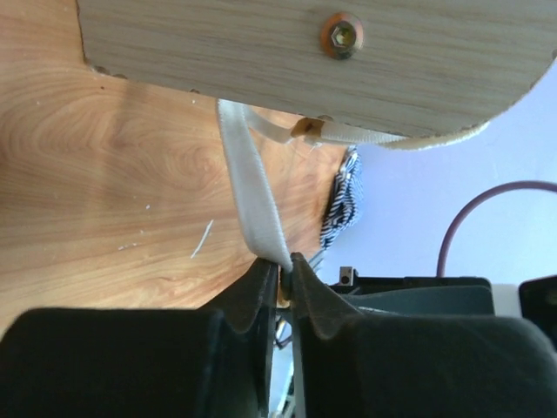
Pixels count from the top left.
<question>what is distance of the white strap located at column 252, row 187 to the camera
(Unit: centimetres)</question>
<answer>The camera is 11.9 centimetres from the white strap located at column 252, row 187.</answer>
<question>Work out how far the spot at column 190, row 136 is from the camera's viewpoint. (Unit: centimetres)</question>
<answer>It's 20.7 centimetres away.</answer>
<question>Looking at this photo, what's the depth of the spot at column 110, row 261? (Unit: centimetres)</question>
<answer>I'd say 17.4 centimetres.</answer>
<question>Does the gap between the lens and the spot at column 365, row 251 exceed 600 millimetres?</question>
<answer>yes</answer>
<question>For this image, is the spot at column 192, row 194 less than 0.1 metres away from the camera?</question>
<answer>no</answer>
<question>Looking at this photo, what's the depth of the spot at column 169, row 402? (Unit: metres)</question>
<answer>I'd estimate 0.029 metres.</answer>
